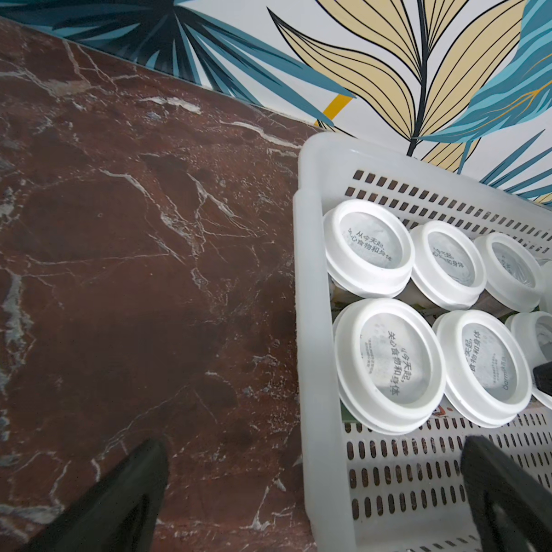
fingertips → the white perforated plastic basket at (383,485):
16cm
fingertips → the yogurt jar at (386,349):
10cm
